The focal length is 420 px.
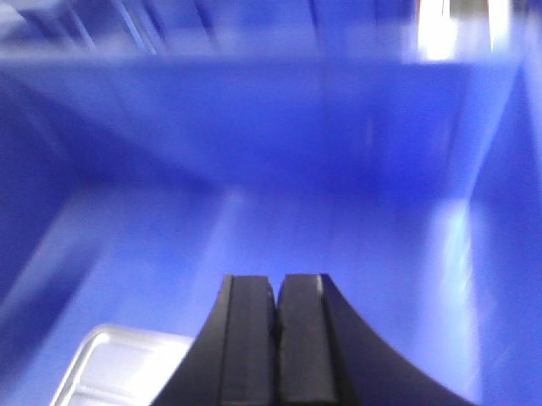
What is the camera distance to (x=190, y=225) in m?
0.43

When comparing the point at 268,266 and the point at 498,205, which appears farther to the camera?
the point at 268,266

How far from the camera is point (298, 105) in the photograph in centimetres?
32.8

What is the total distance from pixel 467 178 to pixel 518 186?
86mm

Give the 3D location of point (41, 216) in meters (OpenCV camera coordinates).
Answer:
(-0.243, 0.030, 0.447)

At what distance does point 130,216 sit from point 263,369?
1.346ft

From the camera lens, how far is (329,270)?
36.7cm

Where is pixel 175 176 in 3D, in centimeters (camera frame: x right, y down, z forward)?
(-10.0, -1.3, 44.0)

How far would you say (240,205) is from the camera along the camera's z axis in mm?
434

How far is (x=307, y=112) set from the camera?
0.33 meters

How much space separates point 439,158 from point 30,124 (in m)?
0.39

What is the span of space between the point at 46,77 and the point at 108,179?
0.435 feet

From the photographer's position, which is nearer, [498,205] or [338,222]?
[498,205]

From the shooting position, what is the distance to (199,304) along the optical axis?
372 mm

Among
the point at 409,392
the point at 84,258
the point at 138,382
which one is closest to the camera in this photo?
the point at 409,392

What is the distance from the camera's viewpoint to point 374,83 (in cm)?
29.5

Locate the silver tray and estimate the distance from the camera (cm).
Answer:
(118, 372), 34.6 cm

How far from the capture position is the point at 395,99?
0.989 feet
